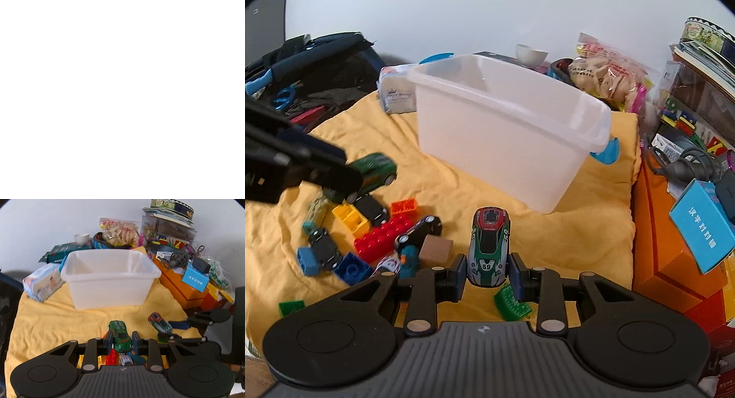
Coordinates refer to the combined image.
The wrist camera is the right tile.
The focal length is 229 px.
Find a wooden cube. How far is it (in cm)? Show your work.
Position in the image: (435, 253)
Edges: (421, 247), (449, 255)
Size in the image = √((449 − 421)² + (255 − 247)²) = 29 px
Physical size ≈ 2.9 cm
Depth = focal length × physical size / size in the image = 229 × 2.9 / 29 = 22.9 cm
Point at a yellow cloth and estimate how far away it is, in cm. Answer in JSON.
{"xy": [567, 227], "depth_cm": 30.3}
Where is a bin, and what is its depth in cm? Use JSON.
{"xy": [505, 138], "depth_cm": 26.3}
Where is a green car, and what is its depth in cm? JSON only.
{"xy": [374, 172], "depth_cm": 14.5}
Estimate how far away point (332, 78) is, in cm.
74.0
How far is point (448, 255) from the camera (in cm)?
22.3
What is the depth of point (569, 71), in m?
0.514
